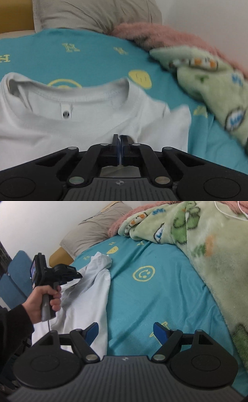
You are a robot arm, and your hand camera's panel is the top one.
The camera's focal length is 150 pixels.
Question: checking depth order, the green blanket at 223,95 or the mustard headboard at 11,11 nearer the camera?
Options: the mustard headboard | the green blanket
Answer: the green blanket

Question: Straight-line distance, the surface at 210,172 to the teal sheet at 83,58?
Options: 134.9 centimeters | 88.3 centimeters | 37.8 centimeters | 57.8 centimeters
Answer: 37.8 centimeters

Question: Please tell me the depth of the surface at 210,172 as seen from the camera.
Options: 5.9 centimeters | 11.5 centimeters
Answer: 5.9 centimeters

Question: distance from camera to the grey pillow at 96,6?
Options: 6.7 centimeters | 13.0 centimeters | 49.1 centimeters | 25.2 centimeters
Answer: 49.1 centimeters

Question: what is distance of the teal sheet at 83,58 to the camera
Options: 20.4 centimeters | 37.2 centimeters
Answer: 37.2 centimeters

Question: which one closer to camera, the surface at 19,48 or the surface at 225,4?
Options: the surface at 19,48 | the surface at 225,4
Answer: the surface at 19,48

